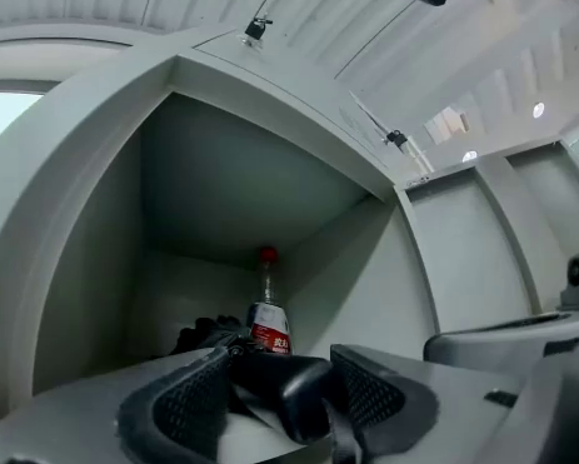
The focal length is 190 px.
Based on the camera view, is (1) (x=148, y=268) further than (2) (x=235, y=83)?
Yes

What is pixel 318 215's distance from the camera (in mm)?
304

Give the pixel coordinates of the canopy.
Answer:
[204,334]

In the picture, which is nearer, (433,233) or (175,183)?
(433,233)

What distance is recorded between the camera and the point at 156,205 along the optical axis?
0.254m

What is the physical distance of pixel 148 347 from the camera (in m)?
0.269

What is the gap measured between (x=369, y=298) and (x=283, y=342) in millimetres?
151

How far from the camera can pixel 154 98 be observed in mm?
88

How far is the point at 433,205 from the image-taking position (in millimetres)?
187

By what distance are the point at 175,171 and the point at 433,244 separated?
11.97 inches

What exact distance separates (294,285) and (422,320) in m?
0.232

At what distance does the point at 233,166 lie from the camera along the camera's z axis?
21.7 centimetres

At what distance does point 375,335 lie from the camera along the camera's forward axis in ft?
0.624

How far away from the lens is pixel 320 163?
0.222 metres

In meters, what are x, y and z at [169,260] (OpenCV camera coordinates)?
(-0.268, 0.059, 0.372)

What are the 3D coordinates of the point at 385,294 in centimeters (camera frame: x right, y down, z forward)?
(11.3, 7.0, 20.0)

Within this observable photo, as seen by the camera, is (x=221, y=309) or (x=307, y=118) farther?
(x=221, y=309)

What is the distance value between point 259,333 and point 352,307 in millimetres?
144
